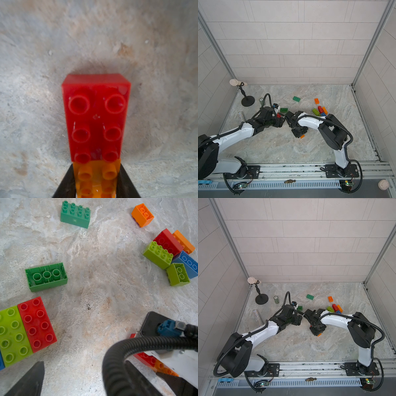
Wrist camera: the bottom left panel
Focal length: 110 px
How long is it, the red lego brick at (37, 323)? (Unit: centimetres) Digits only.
6.1
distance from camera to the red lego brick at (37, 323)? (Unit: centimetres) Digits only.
14.4
